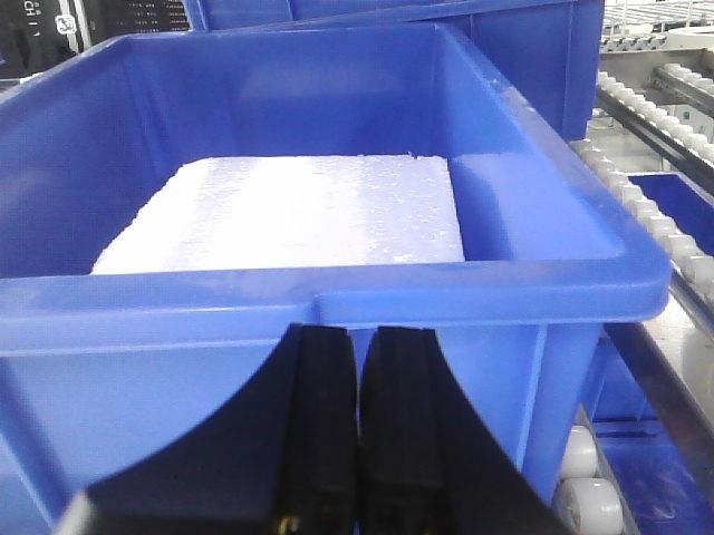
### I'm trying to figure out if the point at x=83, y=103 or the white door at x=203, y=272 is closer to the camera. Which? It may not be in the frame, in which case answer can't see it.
can't see it

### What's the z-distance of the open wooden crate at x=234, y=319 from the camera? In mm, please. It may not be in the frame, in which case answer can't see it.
can't see it

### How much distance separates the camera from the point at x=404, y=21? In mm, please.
584

